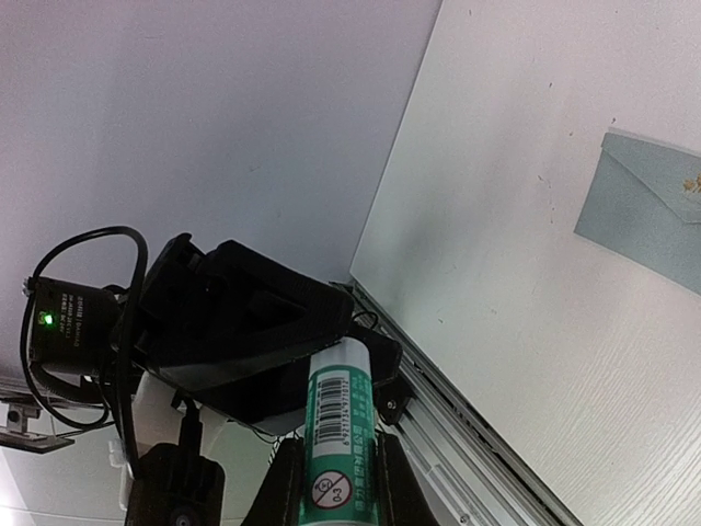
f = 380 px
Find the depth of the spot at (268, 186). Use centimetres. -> About 59.7 cm
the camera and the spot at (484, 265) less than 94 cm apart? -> Yes
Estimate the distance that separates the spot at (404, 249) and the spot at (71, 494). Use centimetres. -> About 147.1 cm
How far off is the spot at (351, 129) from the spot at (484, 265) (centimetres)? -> About 32.6 cm
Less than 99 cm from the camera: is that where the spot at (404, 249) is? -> Yes
